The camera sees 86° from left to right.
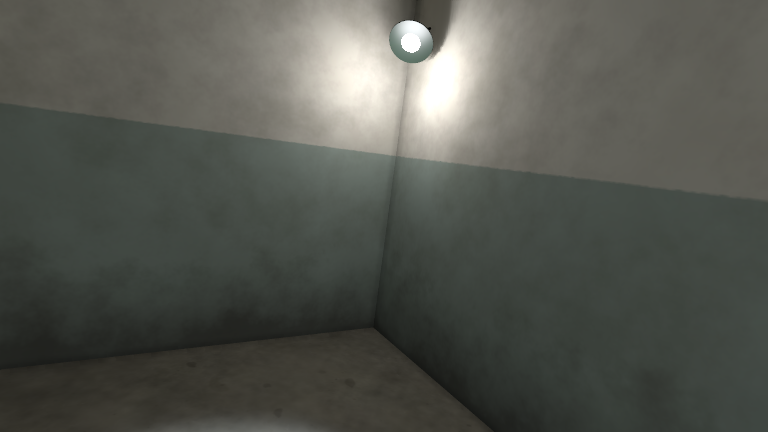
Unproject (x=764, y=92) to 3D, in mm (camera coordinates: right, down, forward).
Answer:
(952, -309, 1042)

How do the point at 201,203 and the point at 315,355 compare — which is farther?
the point at 315,355

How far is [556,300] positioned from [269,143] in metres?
1.52

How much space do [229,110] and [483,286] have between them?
1.45 meters

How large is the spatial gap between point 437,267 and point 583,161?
0.92m

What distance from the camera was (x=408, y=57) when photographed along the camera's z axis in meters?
2.20

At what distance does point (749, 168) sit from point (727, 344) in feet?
1.50

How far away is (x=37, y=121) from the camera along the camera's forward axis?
1.66 meters

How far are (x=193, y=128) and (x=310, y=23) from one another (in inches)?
31.05

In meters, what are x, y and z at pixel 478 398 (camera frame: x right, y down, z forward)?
(0.419, 0.809, 1.847)

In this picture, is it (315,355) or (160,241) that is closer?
(160,241)

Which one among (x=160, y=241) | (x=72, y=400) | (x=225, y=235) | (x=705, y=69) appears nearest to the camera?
(x=705, y=69)

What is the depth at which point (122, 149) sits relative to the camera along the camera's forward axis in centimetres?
181.7

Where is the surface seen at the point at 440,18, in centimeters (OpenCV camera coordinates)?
(29.7, -103.9, 219.1)

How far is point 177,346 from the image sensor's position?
208.7 cm

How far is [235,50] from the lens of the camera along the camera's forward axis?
1969mm

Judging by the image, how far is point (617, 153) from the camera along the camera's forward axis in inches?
53.36

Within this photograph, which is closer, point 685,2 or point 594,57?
point 685,2

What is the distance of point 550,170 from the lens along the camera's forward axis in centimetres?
157.2

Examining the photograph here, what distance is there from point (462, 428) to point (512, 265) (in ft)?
2.37

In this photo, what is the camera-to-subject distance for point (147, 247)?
1.94 metres

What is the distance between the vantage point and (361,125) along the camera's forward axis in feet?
7.76

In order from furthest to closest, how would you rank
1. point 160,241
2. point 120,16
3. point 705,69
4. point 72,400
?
point 160,241, point 120,16, point 72,400, point 705,69
